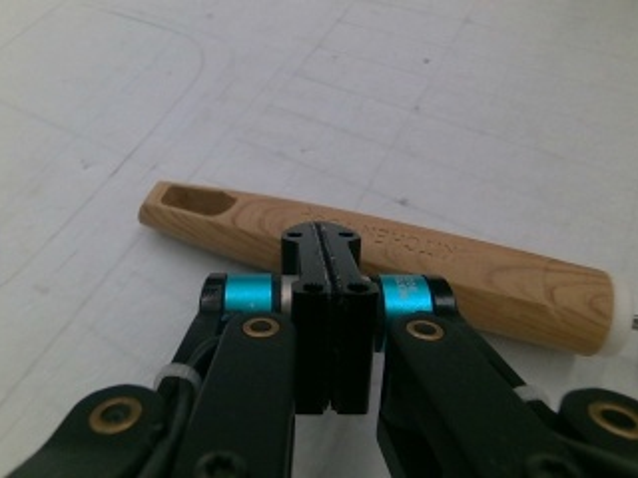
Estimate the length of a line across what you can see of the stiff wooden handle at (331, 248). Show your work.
True size ≈ 12.3 cm
Opposite edges: (144, 201), (631, 323)
Apparent size = √((631 - 144)² + (323 - 201)²) = 502 px
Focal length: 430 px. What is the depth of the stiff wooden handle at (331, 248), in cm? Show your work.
Depth = focal length · true size / apparent size = 430 · 12.3 / 502 = 10.5 cm
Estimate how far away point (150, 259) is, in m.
0.127
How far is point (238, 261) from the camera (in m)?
0.115
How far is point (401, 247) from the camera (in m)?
0.096
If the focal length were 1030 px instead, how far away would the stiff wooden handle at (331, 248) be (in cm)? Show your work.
Depth = focal length · true size / apparent size = 1030 · 12.3 / 502 = 25.2 cm
